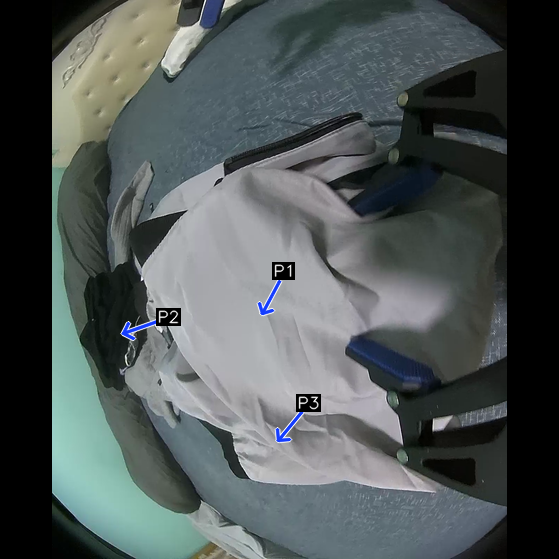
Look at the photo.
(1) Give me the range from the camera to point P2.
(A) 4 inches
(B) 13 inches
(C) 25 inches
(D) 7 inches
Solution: (B)
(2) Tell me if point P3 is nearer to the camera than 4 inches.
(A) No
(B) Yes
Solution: (A)
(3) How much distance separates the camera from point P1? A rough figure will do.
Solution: 5 inches
